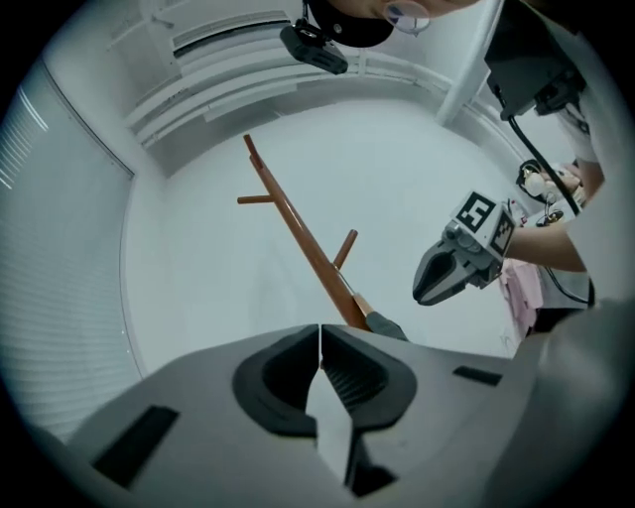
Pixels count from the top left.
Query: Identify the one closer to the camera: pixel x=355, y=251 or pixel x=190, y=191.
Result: Pixel x=355, y=251
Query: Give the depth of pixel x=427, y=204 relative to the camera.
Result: 663mm
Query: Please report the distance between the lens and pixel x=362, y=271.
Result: 581mm
